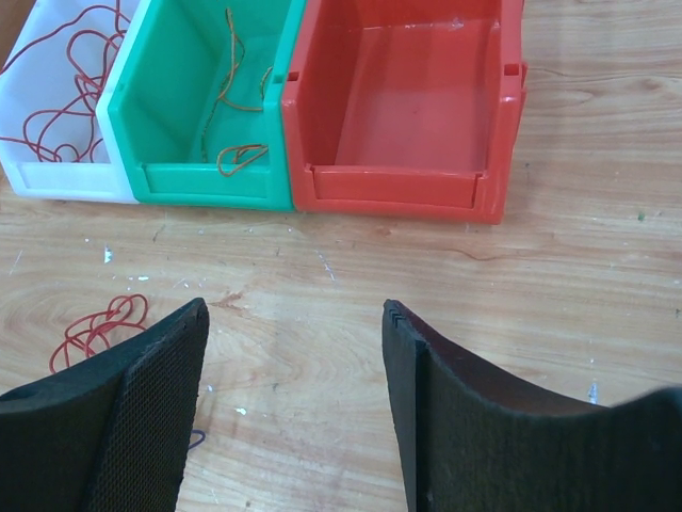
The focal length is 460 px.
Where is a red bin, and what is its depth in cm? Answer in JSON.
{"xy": [404, 88], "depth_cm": 32.4}
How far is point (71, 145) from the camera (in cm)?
38.3
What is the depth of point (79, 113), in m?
0.386
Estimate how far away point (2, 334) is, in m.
0.356
